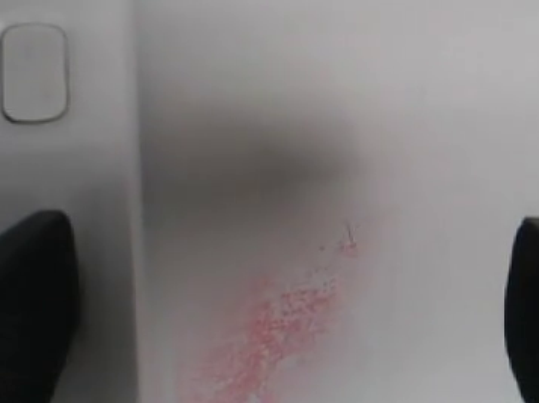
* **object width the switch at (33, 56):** 1.1 cm.
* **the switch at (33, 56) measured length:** 1.8 cm.
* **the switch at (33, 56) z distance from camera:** 13.0 cm.
